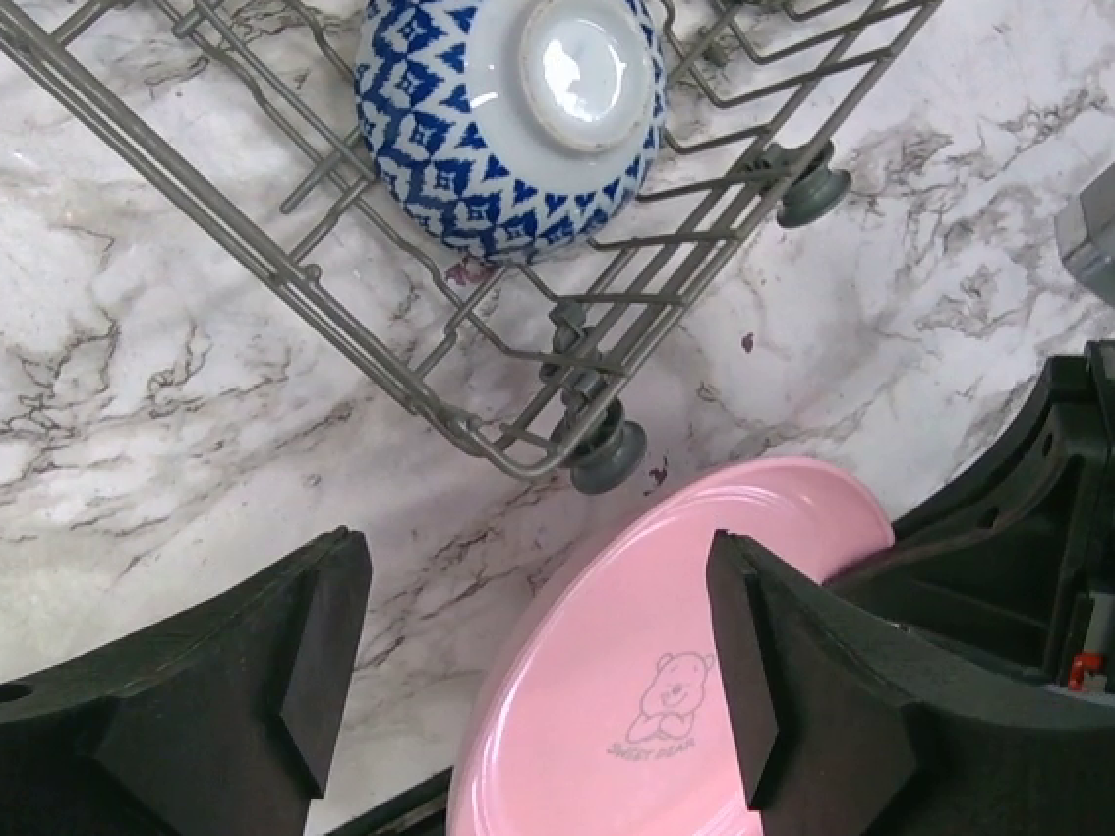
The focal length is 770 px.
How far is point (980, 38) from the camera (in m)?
0.41
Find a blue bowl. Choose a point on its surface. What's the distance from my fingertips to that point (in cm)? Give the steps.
Where the fingertips would meet: at (536, 552), depth ≈ 14.9 cm
Blue bowl: at (510, 89), depth ≈ 23.5 cm
Ahead = object depth - fingertip depth = 23.5 - 14.9 = 8.6 cm
Right of the fingertips ≈ -1.2 cm
Down from the fingertips ≈ -13.0 cm
Total distance = √(ahead² + right² + down²) = √(8.6² + (-1.2)² + (-13.0)²) = 15.6 cm
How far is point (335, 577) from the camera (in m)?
0.13
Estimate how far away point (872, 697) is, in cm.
7.5
